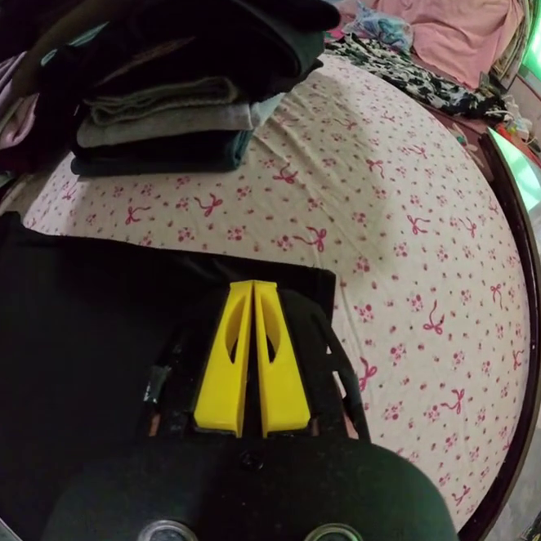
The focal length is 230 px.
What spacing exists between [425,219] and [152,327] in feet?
0.946

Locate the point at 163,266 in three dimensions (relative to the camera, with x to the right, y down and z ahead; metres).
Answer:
(-0.093, -0.004, 0.184)

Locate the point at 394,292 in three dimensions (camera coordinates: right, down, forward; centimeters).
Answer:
(10.9, 1.8, 18.5)

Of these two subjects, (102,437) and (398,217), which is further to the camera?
(398,217)

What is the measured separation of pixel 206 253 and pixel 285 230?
7.3 centimetres

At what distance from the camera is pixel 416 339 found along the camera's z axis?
0.170 meters

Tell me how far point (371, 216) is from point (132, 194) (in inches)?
10.18

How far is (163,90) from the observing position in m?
0.157

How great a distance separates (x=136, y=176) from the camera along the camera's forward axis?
23.4 cm

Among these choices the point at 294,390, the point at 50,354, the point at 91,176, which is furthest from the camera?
the point at 91,176

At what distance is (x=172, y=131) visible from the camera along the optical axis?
186 millimetres

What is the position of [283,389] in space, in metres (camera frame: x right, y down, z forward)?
(0.005, 0.037, 0.066)

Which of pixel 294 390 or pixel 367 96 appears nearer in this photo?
pixel 294 390

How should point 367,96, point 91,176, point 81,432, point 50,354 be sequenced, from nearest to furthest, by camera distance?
1. point 81,432
2. point 50,354
3. point 91,176
4. point 367,96

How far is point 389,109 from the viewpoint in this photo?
288 mm

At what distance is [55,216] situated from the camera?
22.0cm

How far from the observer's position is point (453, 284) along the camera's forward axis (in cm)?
18.7

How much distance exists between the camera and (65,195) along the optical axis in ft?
0.762

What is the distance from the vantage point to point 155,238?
0.203m

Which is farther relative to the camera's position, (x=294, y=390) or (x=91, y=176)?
(x=91, y=176)

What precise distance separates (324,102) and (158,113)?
0.239m

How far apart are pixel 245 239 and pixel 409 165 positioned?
224 millimetres

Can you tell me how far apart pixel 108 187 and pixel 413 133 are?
1.394 feet
